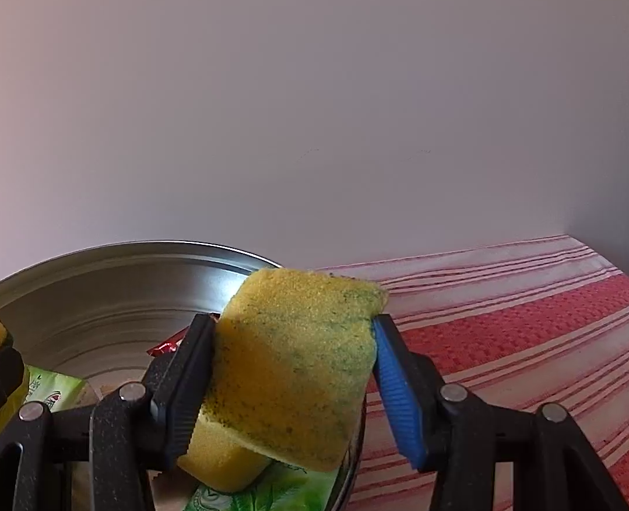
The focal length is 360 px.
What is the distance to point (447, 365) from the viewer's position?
0.735 feet

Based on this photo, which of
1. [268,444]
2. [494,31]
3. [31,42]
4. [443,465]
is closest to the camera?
[443,465]

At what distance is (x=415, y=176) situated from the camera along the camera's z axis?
0.313 m

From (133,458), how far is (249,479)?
0.245 feet

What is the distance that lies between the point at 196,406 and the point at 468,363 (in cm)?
19.5

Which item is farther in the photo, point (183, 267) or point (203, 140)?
point (203, 140)

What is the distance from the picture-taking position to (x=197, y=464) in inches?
4.34

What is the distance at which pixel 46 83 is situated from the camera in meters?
0.210

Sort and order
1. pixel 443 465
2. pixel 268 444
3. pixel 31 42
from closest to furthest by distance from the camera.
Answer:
pixel 443 465 → pixel 268 444 → pixel 31 42

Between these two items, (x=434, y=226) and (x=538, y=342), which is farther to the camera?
(x=434, y=226)

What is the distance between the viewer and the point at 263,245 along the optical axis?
0.315 meters

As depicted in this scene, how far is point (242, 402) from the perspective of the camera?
101 millimetres

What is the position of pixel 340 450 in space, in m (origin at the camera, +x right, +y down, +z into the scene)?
(0.008, 0.057, 0.094)

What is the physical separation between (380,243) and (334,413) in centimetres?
25.4

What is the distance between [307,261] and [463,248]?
17.0 centimetres

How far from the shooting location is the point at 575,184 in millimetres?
362

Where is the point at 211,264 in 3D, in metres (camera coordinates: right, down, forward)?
(-0.068, 0.006, 0.234)

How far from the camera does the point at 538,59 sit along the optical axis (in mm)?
277

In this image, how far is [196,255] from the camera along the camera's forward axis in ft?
0.768

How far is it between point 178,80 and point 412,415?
266 millimetres

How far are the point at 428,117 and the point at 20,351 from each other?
0.383 metres

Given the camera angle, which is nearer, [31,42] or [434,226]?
[31,42]

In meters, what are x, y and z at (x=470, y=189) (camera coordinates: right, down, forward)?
(0.156, -0.063, 0.332)
